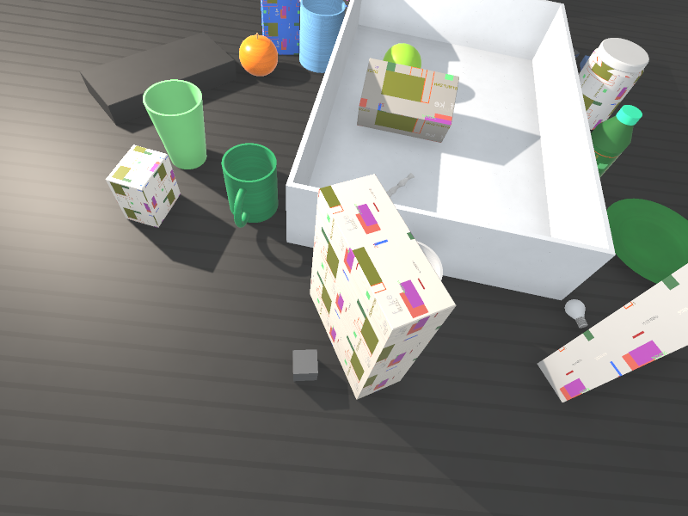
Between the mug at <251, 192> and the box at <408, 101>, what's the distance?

~31.4 cm

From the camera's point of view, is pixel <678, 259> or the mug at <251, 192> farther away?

My answer is pixel <678, 259>.

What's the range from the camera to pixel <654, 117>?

86.5 cm, roughly.

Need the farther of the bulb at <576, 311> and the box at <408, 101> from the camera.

It would be the box.

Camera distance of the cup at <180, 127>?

Looks like 58.3 cm.

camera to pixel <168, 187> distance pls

59.5 cm.

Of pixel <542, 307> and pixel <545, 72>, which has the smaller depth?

Pixel <542, 307> is closest.

